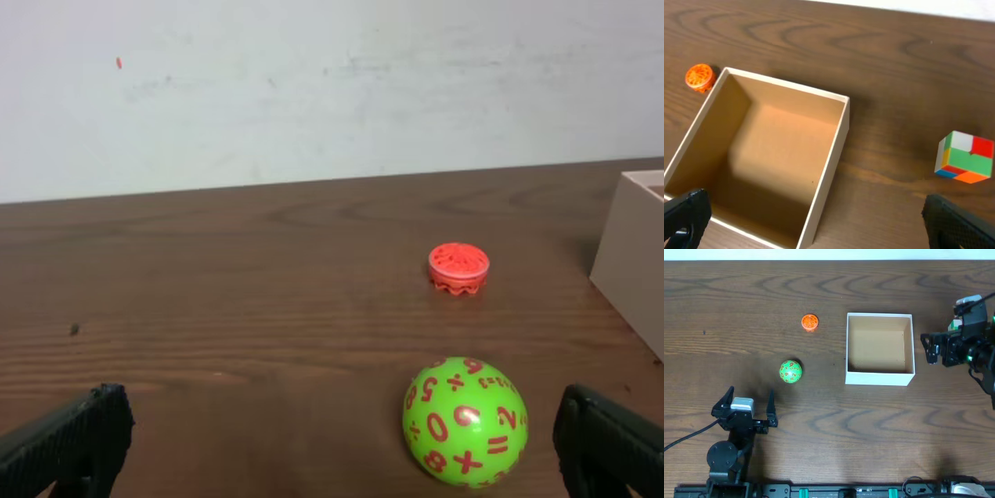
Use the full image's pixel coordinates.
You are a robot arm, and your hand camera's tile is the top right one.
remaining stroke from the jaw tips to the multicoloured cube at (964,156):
170 mm
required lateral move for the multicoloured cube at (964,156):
Right
